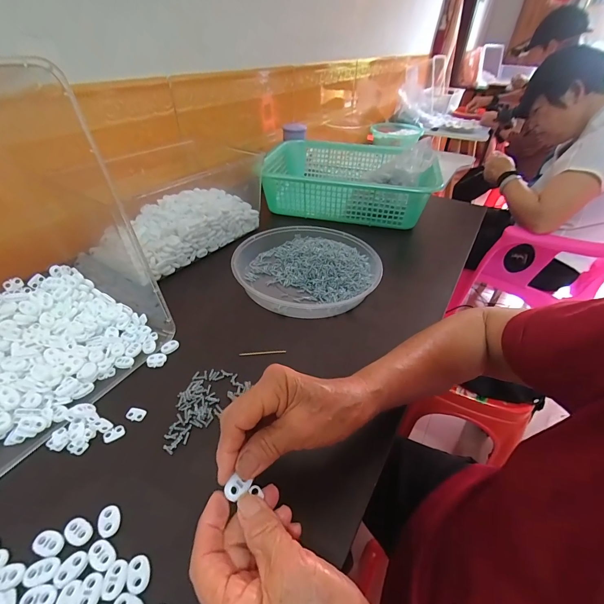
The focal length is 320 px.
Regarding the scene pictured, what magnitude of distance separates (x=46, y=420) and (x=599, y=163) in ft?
4.254

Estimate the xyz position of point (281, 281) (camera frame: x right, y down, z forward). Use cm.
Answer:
(-3.4, -3.4, 53.1)

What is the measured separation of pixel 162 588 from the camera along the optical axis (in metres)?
0.233

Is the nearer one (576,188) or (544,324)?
(544,324)

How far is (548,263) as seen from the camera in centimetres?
104.1

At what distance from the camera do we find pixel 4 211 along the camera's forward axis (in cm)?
46.1

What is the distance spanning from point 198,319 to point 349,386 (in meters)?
0.268

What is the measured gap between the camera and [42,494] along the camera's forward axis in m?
0.278

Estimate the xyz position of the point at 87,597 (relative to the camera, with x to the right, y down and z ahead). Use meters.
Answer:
(-0.150, 0.207, 0.227)

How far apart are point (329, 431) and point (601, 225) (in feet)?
3.988

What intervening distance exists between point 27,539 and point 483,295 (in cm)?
193.6

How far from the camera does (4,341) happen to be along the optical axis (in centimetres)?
35.5

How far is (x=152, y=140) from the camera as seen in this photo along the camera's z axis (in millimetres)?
646

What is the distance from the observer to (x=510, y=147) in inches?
71.70

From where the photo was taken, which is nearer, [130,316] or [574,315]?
[574,315]

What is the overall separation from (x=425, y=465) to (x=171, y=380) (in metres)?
0.413

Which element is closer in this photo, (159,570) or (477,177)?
(159,570)

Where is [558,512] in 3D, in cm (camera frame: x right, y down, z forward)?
(17.4, 14.3, 22.0)

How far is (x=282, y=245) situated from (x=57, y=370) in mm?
387

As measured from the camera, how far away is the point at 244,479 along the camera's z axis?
233mm

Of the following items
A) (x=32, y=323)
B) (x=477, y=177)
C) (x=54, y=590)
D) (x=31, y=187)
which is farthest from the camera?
(x=477, y=177)

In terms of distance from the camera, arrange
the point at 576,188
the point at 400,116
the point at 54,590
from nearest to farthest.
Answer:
the point at 54,590, the point at 576,188, the point at 400,116

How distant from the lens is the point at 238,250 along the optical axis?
544 millimetres
